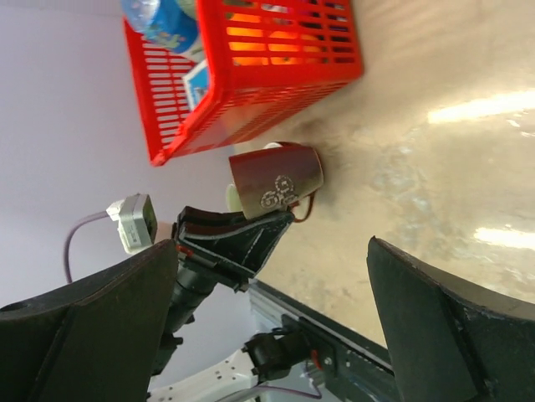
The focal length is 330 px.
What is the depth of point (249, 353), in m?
0.660
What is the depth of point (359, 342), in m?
0.581
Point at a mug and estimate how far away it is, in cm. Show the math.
Location: (279, 175)
Edge pixels: (235, 188), (320, 164)
Span in the image = sqrt((320 - 235)^2 + (188 - 164)^2) = 88 px
Actual span ≈ 8.7 cm
Distance = focal length * actual span / span in the image = 330 * 8.7 / 88 = 32.6 cm
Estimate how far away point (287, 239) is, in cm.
74.1
